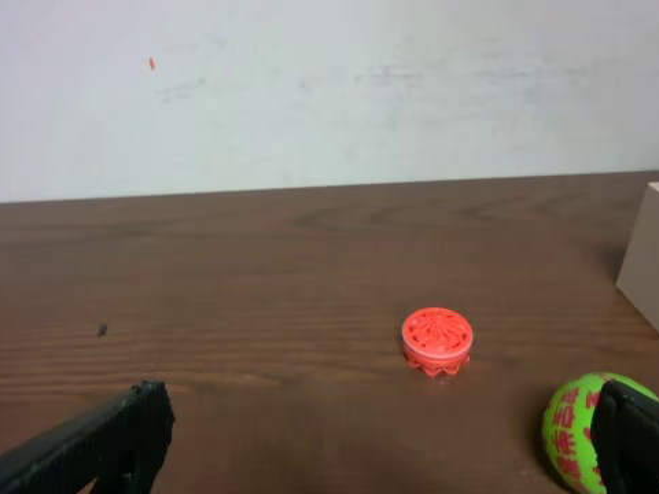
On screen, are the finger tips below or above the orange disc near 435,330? Below
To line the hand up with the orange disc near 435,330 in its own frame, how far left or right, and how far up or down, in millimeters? Right: 45 millimeters, then down: 129 millimeters
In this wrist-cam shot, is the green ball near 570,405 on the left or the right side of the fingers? Right
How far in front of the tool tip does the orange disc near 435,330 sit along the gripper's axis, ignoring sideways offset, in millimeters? Roughly 201 millimeters
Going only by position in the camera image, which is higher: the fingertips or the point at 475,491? The fingertips
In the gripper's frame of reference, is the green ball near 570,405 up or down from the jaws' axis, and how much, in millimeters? Down: 105 millimeters
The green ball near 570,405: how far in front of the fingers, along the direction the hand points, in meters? Roughly 0.103 meters
